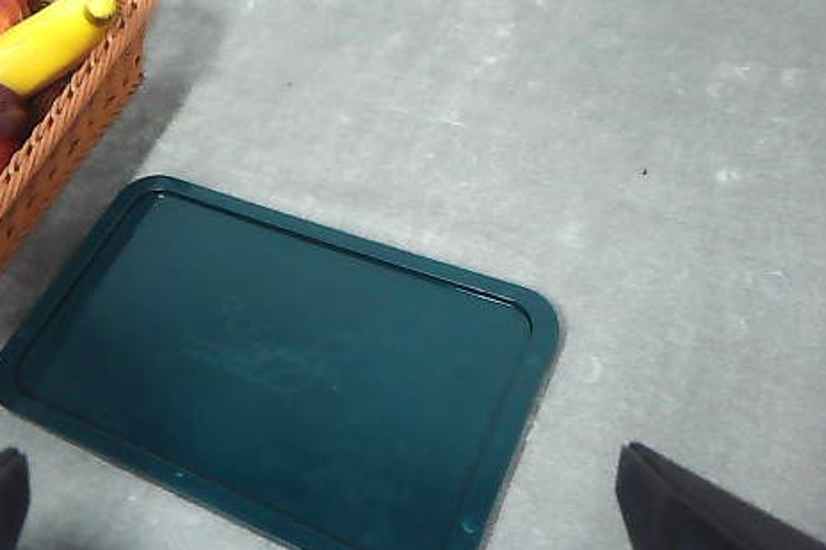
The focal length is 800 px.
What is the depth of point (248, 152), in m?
0.50
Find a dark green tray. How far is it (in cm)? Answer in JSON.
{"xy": [273, 380], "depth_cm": 40.4}
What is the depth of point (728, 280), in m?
0.40
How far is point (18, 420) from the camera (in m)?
0.42
